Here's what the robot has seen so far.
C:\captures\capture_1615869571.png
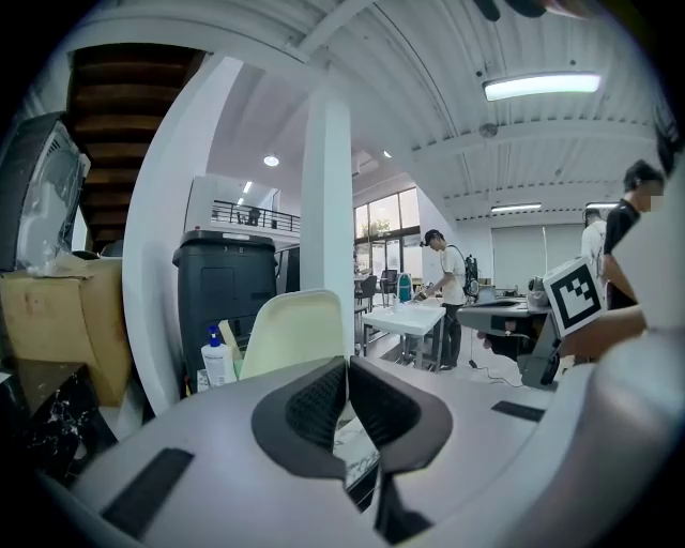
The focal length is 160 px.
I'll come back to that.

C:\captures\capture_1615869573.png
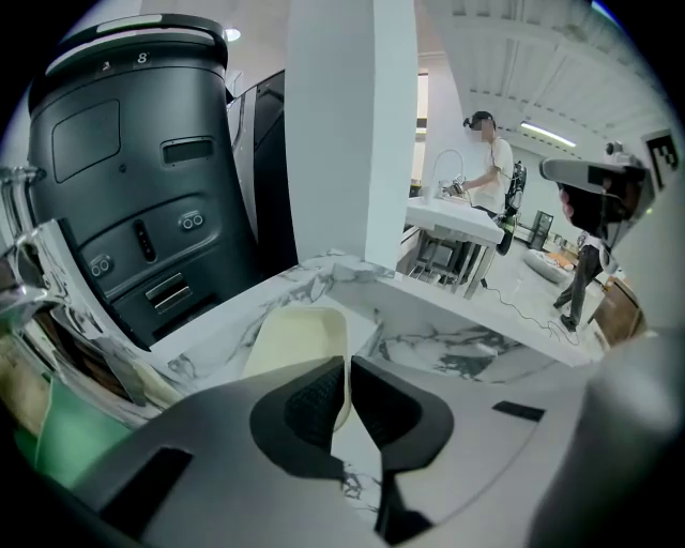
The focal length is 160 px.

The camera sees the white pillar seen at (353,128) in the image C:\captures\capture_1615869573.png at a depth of 0.206 m.
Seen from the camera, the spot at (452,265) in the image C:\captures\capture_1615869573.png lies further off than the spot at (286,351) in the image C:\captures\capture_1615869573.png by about 1.233 m.
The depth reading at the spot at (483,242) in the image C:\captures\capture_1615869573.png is 0.517 m.
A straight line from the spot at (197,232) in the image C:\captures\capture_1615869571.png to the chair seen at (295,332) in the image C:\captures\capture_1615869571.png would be 0.803 m long.
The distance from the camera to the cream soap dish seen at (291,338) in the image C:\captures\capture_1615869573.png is 0.133 m.
